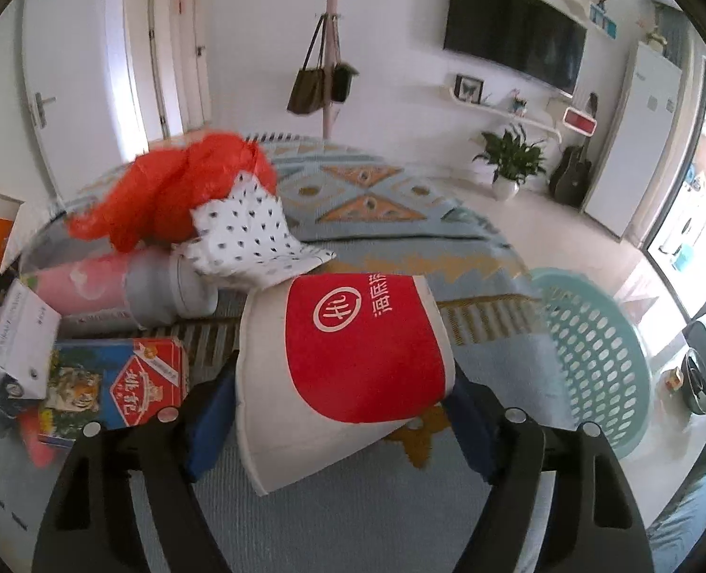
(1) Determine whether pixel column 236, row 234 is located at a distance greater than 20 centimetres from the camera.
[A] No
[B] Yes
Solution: [A]
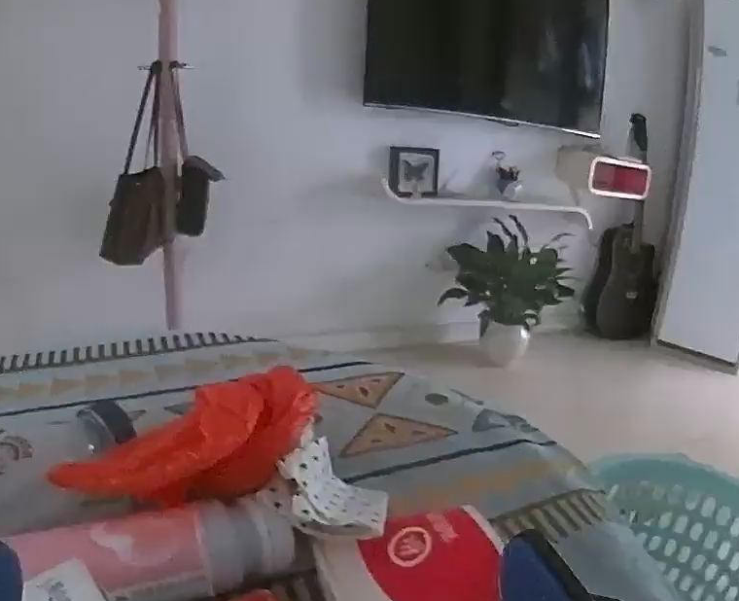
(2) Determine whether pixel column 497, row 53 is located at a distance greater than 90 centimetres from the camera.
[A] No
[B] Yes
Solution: [B]
